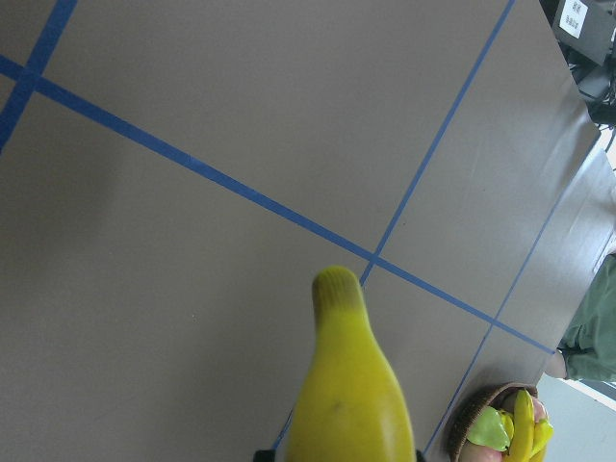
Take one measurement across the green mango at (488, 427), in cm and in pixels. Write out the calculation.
True size ≈ 7.0 cm
Edge pixels: (475, 421), (509, 438)
Apparent size = √((509 − 475)² + (438 − 421)²) = 38 px
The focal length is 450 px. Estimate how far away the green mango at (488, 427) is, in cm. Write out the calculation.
Distance = focal length × true size / apparent size = 450 × 7.0 / 38 = 82.9 cm
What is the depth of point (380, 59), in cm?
44.9
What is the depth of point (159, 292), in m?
0.385
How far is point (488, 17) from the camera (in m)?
0.530
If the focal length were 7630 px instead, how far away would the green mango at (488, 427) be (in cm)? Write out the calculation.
Distance = focal length × true size / apparent size = 7630 × 7.0 / 38 = 1405.5 cm
